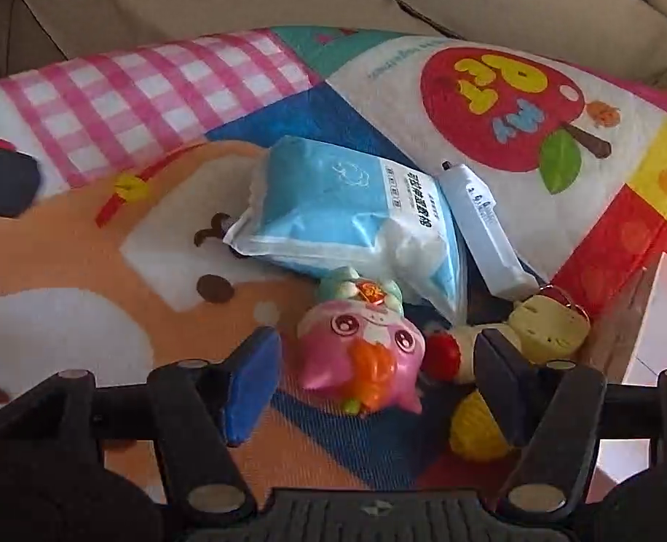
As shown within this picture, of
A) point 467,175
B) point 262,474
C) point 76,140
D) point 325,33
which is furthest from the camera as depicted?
point 325,33

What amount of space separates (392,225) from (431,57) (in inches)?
7.39

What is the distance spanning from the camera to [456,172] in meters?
0.289

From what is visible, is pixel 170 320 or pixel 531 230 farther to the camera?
pixel 531 230

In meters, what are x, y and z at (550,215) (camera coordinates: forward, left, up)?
(0.329, -0.139, 0.034)

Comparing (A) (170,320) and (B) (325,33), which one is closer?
(A) (170,320)

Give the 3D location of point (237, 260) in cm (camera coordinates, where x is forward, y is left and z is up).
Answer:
(24.7, 4.4, 0.4)

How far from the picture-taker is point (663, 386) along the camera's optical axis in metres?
0.082

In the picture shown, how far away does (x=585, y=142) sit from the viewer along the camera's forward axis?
0.339 metres

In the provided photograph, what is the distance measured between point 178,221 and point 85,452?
19.1cm

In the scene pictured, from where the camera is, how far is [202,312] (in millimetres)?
219

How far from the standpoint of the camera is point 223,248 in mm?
250

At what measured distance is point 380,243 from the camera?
244mm

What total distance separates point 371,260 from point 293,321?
0.149 feet

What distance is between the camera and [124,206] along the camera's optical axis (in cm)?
24.0

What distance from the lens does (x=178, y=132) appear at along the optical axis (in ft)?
0.927

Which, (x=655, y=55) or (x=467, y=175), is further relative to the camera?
(x=655, y=55)

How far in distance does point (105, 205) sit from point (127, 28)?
52.4 cm

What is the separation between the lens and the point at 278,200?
232mm

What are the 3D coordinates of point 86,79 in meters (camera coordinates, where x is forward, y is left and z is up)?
(0.275, 0.144, 0.105)

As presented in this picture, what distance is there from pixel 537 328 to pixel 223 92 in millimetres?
220

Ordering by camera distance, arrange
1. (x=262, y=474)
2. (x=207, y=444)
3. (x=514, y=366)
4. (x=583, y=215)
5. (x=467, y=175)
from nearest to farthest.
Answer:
1. (x=207, y=444)
2. (x=514, y=366)
3. (x=262, y=474)
4. (x=467, y=175)
5. (x=583, y=215)

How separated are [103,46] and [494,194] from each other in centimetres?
61.4
